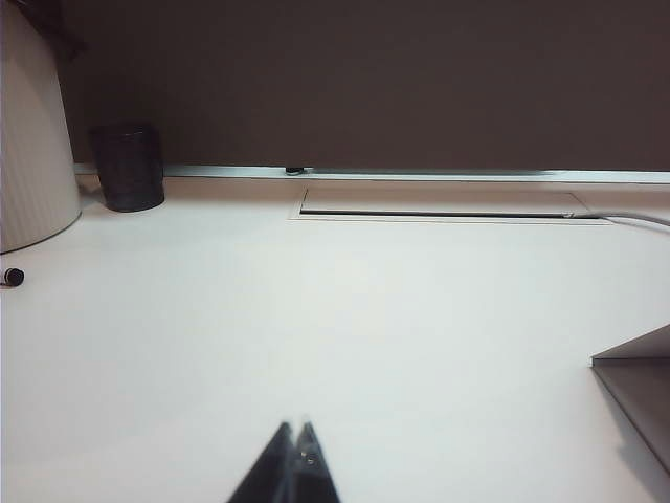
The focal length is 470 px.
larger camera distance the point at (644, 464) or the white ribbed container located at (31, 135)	The white ribbed container located at (31, 135)
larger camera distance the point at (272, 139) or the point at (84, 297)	The point at (272, 139)
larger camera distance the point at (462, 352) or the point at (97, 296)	The point at (97, 296)
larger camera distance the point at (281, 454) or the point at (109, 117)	The point at (109, 117)
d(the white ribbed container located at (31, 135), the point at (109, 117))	197 millimeters
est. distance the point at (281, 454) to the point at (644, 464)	276 millimeters
